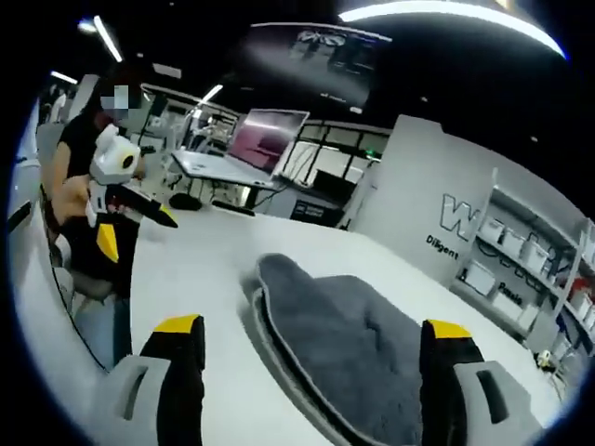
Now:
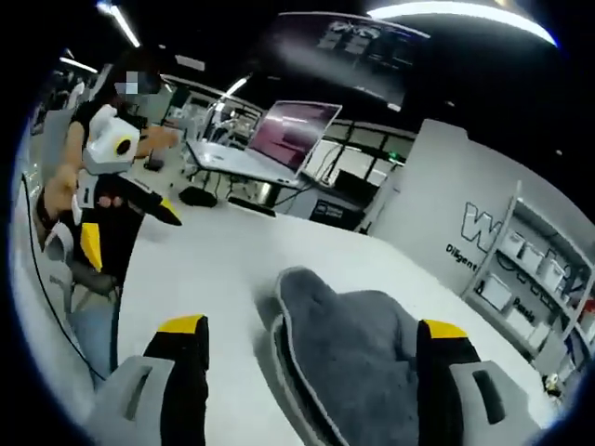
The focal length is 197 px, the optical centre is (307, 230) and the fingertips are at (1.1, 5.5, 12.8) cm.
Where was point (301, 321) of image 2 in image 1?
[279, 295]
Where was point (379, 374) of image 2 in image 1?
[360, 354]
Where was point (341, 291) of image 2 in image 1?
[317, 276]
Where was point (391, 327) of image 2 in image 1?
[366, 308]
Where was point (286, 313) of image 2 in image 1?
[265, 287]
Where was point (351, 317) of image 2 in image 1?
[328, 299]
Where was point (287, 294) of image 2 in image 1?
[266, 273]
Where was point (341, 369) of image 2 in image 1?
[324, 347]
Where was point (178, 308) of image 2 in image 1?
[176, 306]
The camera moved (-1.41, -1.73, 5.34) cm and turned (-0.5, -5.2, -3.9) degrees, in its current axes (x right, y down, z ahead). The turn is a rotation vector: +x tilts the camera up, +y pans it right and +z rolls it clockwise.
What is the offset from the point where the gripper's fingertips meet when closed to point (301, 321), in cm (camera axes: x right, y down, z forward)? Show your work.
In image 1: (279, 295)
Lens distortion: small
Corrected for the turn = (279, 295) rotated by (0.5, 5.2, 3.9) degrees = (293, 291)
Shift in y = 291 - 321 = -30 px
Pixels from centre = 291 - 230 = 61 px
Depth = (focal length * move down - pixels from centre * move ahead) / shift = (197 * (-1.73) - 61 * 5.34) / (-30) = (-340.81 - 325.74) / (-30) = -666.55 / (-30) = 22.2 cm
Right of the camera: about -0.7 cm
Down from the camera: about 11.0 cm
From the fingertips = (right, down, depth) - fingertips = (-0.7, 11.0, 22.2) - (1.1, 5.5, 12.8) = (-1.8, 5.5, 9.4) cm
Between the fingers? no
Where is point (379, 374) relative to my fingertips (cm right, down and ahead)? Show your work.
In image 1: (360, 354)
Lens distortion: too large to triangulate
Estimated depth: about 19.1 cm
Right of the camera: about 9.3 cm
Down from the camera: about 18.6 cm
From the fingertips = (right, down, depth) - fingertips = (9.3, 18.6, 19.1) - (1.1, 5.5, 12.8) = (8.2, 13.1, 6.3) cm
Between the fingers? no
